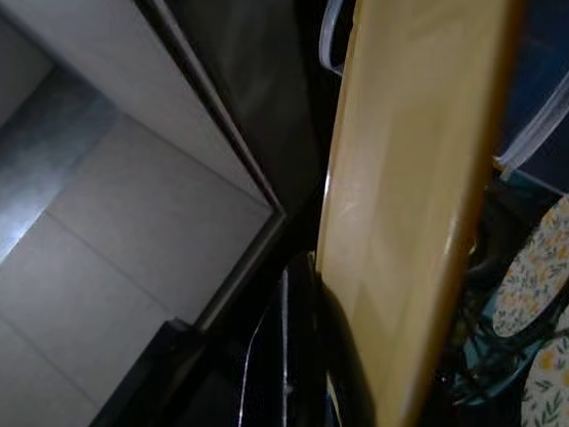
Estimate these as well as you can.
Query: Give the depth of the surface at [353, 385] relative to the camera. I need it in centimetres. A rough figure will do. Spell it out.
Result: seven centimetres
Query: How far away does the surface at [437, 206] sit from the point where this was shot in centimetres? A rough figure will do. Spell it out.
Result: six centimetres
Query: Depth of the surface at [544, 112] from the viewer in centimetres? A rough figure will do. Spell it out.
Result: forty centimetres
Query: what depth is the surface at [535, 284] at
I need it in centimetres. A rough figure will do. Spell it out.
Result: forty-five centimetres
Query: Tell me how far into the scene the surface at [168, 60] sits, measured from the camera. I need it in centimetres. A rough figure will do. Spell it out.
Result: sixty-nine centimetres
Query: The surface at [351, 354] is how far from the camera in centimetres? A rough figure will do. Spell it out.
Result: seven centimetres
